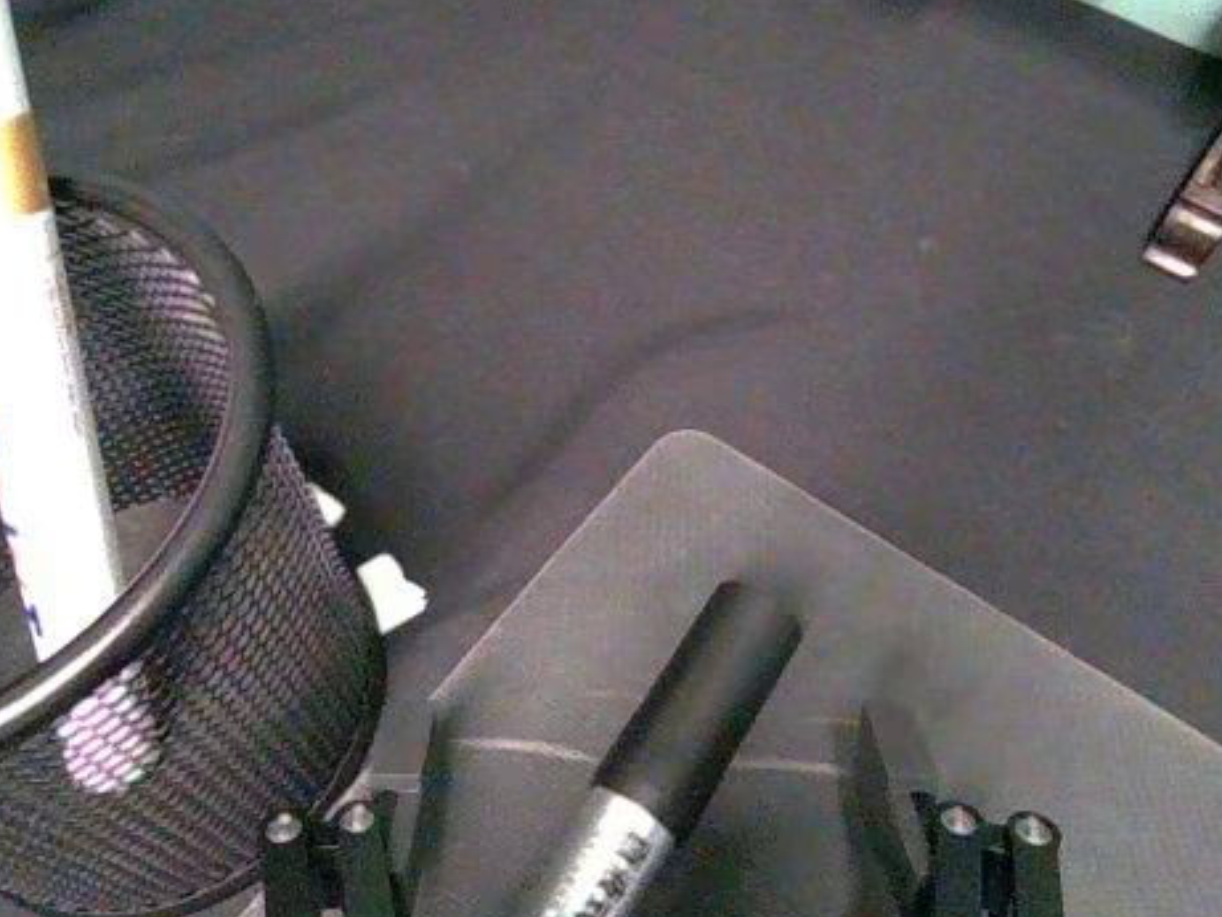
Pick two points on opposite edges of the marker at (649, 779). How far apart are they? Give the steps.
Actual size: about 2.0 cm
Edge pixels: (605, 754), (704, 811)
Size in pixels = sqrt((704 - 605)^2 + (811 - 754)^2) = 114 px
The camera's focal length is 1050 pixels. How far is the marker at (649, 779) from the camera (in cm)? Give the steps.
Distance = focal length * actual size / size in pixels = 1050 * 2.0 / 114 = 18.4 cm
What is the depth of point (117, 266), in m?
0.15
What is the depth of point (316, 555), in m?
0.16
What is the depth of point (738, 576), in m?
0.22
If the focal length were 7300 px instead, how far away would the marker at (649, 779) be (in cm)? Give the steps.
Distance = focal length * actual size / size in pixels = 7300 * 2.0 / 114 = 128.1 cm
